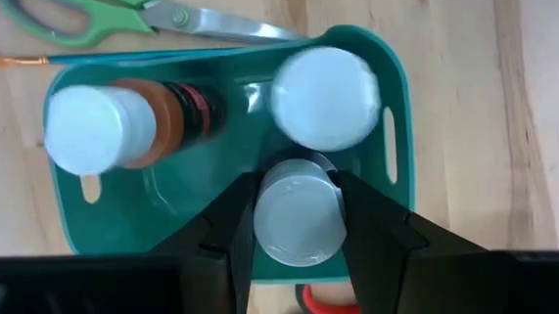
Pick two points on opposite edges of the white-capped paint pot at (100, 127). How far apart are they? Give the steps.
Actual size ≈ 2.6 cm
Opposite edges: (100, 86), (100, 172)
Size in the image = 172 − 86 = 86 px
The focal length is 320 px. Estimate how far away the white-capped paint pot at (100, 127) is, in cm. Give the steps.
Distance = focal length × actual size / size in the image = 320 × 2.6 / 86 = 9.7 cm
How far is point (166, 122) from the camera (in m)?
0.116
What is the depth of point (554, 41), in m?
0.162
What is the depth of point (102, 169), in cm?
9.4
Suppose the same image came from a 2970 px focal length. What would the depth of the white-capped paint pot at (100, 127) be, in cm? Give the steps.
Distance = focal length × actual size / size in the image = 2970 × 2.6 / 86 = 89.8 cm
